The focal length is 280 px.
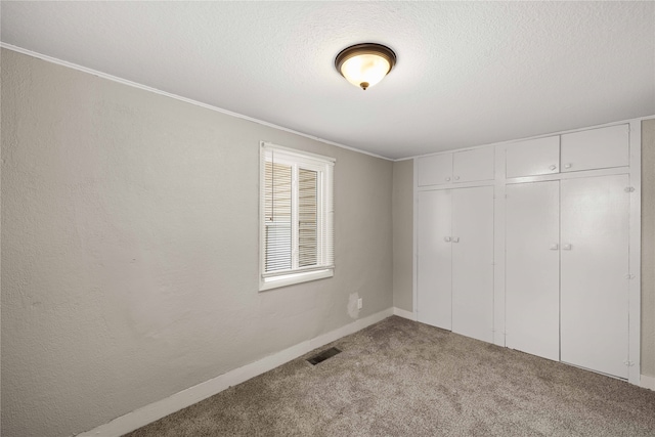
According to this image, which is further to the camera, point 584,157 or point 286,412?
point 584,157

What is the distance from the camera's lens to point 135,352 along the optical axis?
78.4 inches

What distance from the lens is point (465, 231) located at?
3.63 m

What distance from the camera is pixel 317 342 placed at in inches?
127

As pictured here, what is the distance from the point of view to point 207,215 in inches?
93.0

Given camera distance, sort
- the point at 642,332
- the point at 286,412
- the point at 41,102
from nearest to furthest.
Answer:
the point at 41,102 → the point at 286,412 → the point at 642,332

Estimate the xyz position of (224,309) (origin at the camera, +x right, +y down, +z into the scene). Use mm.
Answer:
(-899, 796, 2451)

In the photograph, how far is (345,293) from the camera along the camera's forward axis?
141 inches

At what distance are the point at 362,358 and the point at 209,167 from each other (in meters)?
2.45

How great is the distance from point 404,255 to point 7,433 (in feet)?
13.2

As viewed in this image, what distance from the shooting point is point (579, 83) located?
1.91 m

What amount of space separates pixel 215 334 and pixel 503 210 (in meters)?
3.37

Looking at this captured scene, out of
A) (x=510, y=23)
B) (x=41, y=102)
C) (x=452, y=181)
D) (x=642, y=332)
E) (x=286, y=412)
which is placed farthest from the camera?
(x=452, y=181)

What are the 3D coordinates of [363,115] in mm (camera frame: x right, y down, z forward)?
(329, -937, 2543)

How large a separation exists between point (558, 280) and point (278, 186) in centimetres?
312

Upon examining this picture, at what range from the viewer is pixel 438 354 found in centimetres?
308

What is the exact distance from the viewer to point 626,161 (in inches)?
103

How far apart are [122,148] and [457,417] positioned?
10.2 ft

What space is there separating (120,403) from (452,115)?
3409 millimetres

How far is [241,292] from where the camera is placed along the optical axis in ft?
8.41

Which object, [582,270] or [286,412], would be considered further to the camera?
[582,270]

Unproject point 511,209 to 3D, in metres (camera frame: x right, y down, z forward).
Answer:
(2.15, -0.11, 3.28)

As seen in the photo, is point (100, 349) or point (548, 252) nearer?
point (100, 349)
